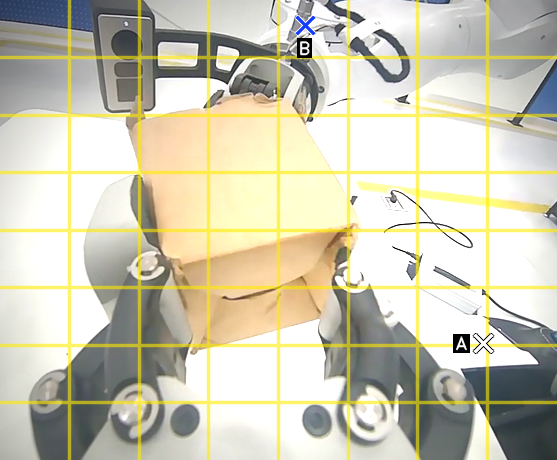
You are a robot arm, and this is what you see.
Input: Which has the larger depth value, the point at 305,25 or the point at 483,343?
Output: The point at 483,343 is the more distant one.
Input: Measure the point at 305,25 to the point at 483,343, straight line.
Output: My estimate is 74.1 cm.
